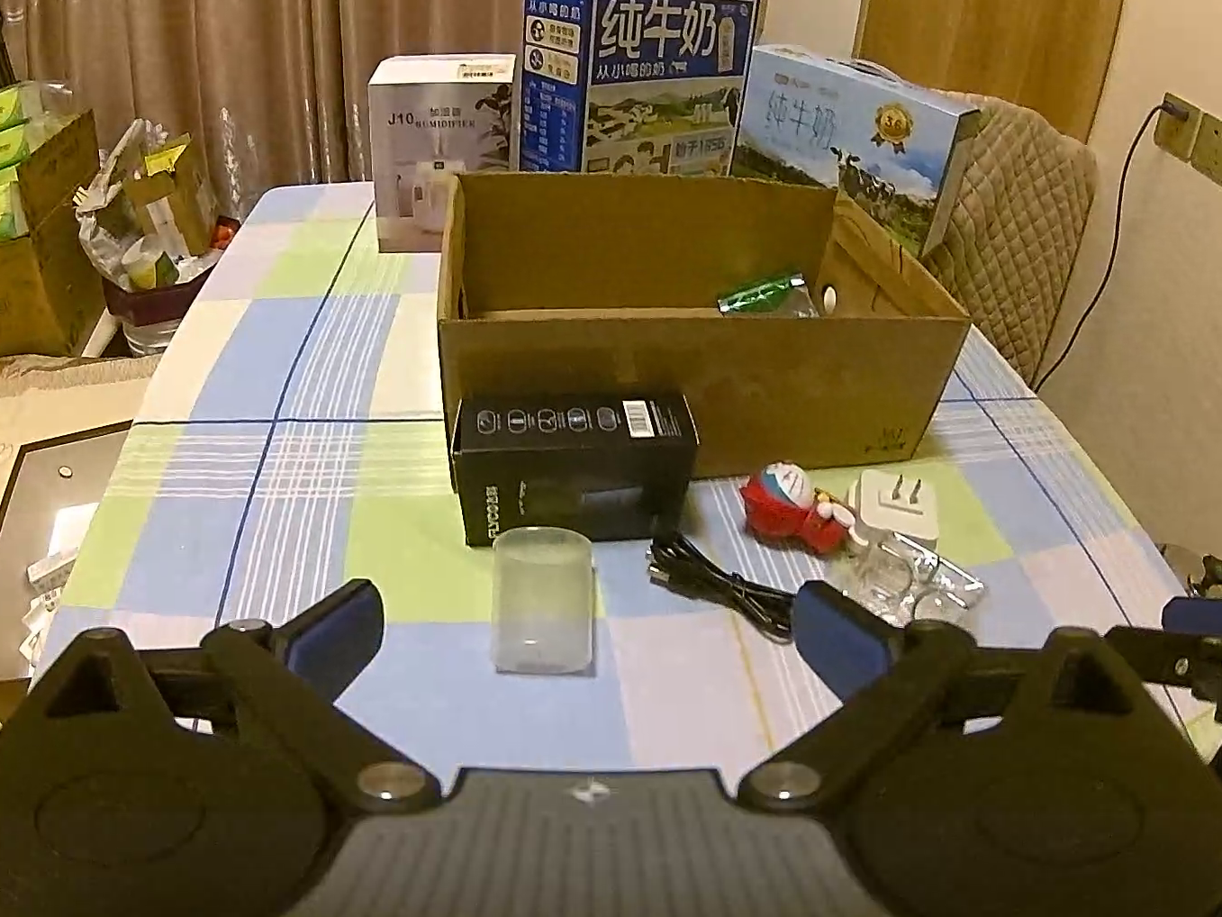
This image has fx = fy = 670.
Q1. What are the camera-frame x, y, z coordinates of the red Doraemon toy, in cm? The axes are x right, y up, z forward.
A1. (11.1, -4.4, 38.0)

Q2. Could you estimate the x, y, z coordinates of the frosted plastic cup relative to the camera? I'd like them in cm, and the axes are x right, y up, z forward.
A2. (-2.8, -8.0, 37.1)

